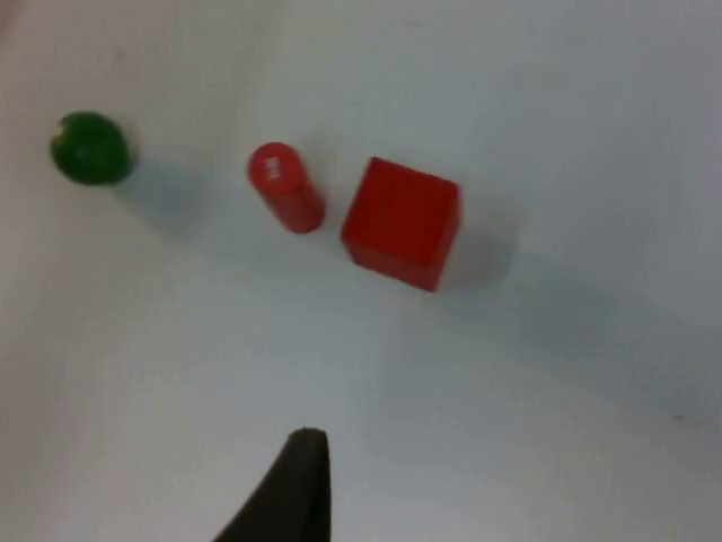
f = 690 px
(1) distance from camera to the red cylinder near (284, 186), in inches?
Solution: The red cylinder near (284, 186) sits about 13.3 inches away.
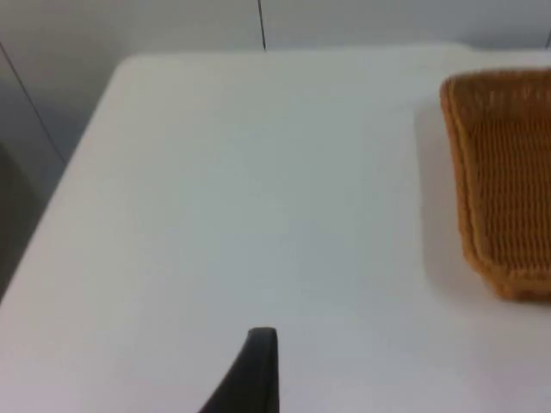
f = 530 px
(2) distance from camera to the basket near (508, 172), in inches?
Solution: The basket near (508, 172) sits about 22.1 inches away.
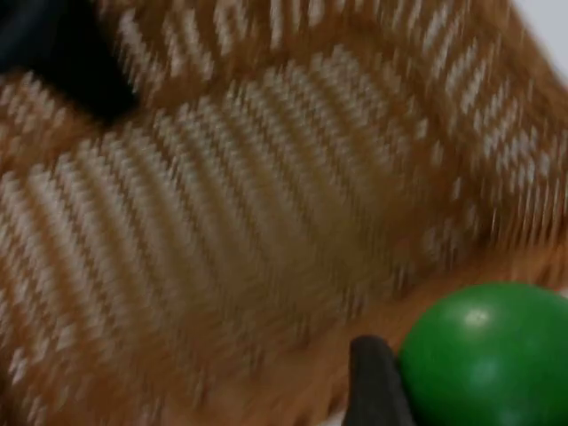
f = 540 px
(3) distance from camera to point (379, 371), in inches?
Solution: Point (379, 371) sits about 3.8 inches away.
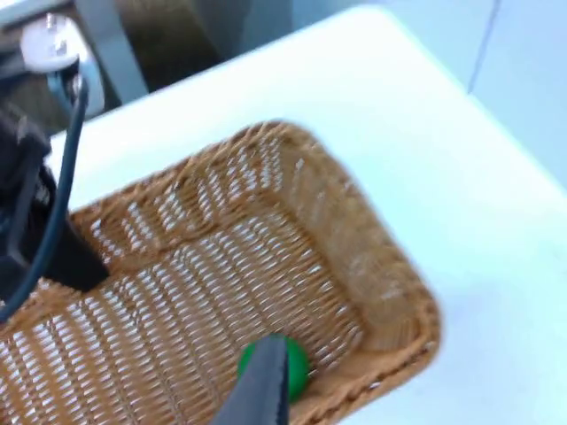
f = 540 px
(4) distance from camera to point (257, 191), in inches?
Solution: Point (257, 191) sits about 23.4 inches away.
